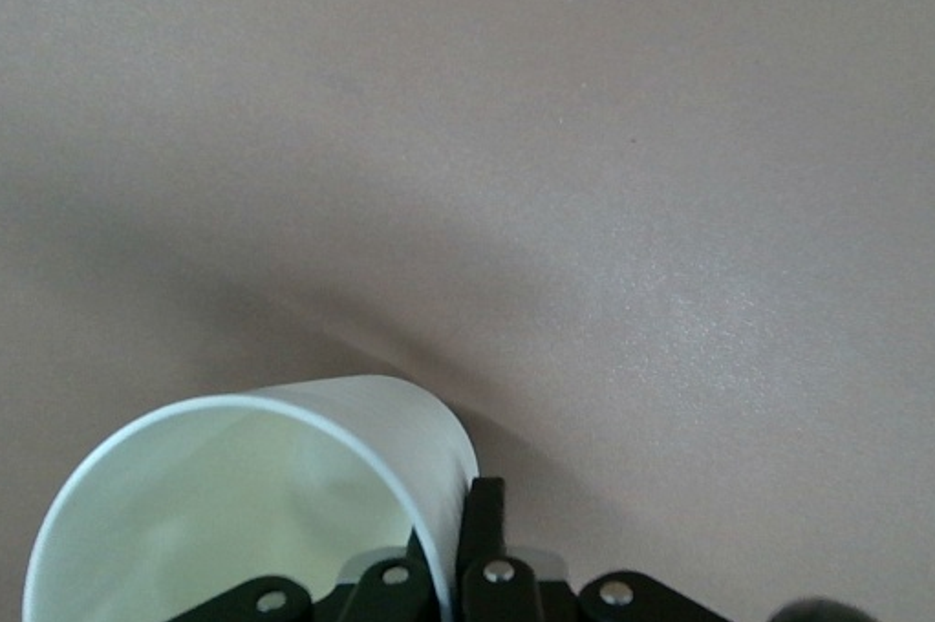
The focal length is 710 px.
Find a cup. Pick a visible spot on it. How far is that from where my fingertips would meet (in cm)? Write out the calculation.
Where the fingertips would meet: pixel (462, 513), depth ≈ 16.4 cm
Cup: pixel (218, 491), depth ≈ 17.9 cm
Ahead = object depth - fingertip depth = 17.9 - 16.4 = 1.5 cm
Right of the fingertips ≈ -6.3 cm
Down from the fingertips ≈ 0.0 cm
Straight-line distance = √(ahead² + right² + down²) = √(1.5² + (-6.3)² + 0.0²) = 6.5 cm
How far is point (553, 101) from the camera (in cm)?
21.1
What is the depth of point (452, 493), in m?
0.15
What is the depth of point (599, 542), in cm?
20.6
